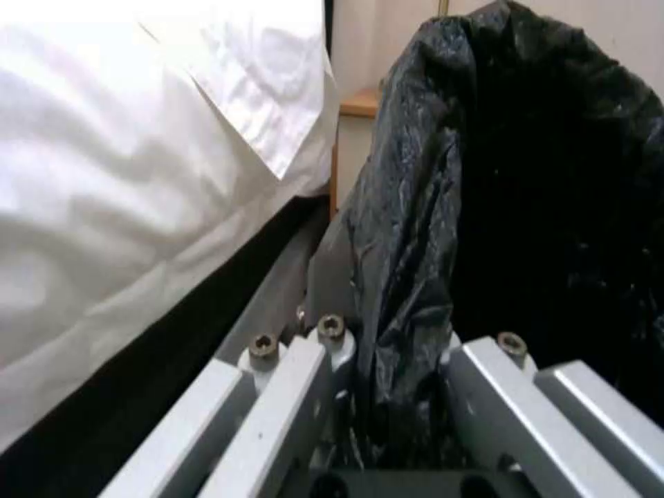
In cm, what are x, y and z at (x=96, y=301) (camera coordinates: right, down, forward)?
(-17.5, 3.1, 24.9)

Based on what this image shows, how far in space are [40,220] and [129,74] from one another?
0.403 ft

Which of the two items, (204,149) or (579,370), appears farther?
(204,149)

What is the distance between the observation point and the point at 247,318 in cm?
59.1

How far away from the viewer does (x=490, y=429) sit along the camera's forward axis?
0.261 ft

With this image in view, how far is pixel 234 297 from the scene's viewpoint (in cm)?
56.9

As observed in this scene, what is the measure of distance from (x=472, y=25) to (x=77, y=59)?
262 mm

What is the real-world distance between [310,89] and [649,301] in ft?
1.10

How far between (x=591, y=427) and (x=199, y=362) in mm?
498

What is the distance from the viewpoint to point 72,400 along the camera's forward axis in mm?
302

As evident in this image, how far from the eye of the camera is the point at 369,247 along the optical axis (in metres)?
0.11

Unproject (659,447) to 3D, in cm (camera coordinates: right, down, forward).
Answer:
(6.2, 2.9, 6.3)

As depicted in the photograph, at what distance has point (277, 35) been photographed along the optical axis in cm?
37.6

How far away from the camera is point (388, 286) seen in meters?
0.10

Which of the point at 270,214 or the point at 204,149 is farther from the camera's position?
the point at 270,214

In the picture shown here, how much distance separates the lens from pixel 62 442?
298mm

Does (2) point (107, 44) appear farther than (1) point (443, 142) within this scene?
Yes

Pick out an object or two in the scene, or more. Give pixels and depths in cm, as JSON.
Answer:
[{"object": "black liner", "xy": [526, 172], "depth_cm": 17.6}]
